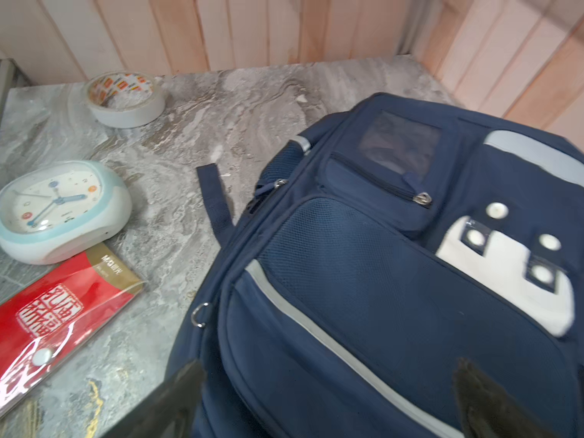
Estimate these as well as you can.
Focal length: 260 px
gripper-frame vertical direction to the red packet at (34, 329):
down
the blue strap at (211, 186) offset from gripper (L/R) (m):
0.14 to the left
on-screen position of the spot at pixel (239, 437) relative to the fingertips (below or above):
below
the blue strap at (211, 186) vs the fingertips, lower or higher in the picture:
higher
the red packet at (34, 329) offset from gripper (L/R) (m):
0.24 to the left
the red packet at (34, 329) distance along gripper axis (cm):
10
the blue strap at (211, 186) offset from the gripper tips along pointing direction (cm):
25
